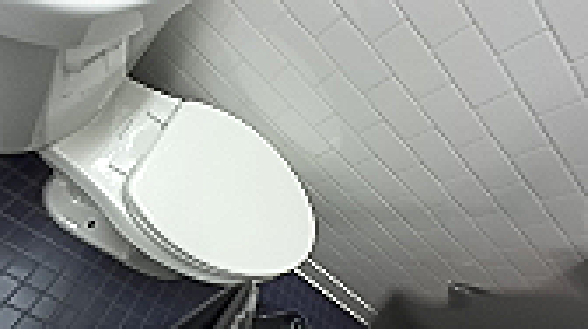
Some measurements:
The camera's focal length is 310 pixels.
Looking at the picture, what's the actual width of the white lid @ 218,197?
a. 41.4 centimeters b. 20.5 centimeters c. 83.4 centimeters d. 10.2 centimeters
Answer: a
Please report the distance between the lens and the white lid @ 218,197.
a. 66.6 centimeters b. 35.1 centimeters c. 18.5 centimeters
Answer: a
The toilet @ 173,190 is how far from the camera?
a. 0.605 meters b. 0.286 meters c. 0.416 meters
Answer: a
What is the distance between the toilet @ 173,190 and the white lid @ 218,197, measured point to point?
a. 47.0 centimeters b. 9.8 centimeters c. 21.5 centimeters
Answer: b
